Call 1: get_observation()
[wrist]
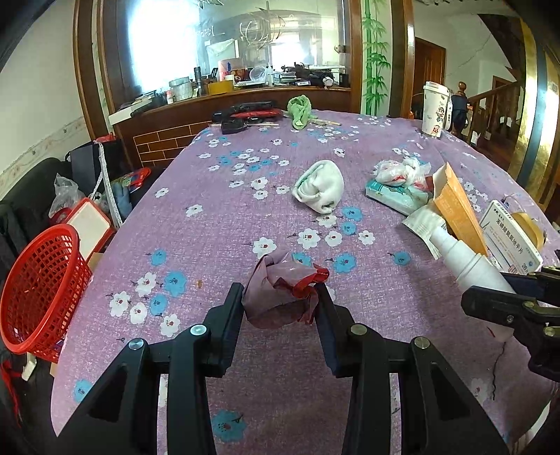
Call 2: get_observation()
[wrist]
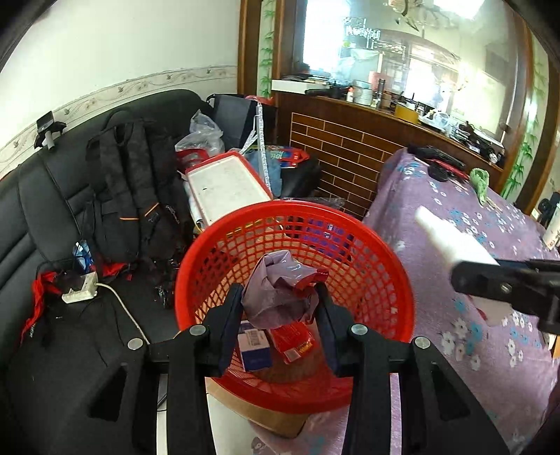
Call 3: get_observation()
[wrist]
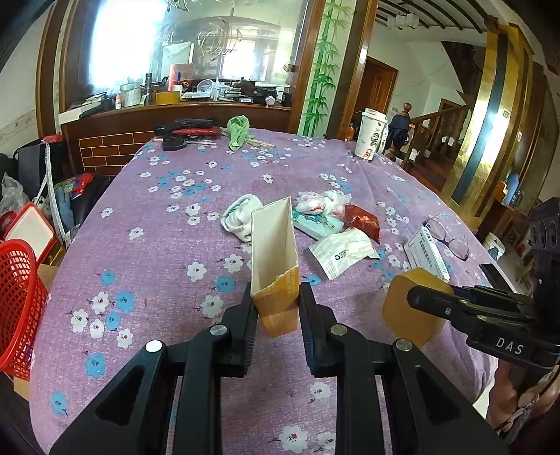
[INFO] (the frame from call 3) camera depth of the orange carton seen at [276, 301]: 10cm.
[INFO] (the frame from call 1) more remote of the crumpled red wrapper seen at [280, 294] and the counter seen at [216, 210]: The counter.
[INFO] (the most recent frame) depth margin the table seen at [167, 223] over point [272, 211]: 16cm.
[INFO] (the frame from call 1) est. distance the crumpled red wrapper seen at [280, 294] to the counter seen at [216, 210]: 19cm.
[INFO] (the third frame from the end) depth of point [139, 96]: 83cm.
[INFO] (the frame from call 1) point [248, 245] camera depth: 21cm.
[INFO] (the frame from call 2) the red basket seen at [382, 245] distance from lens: 21cm.
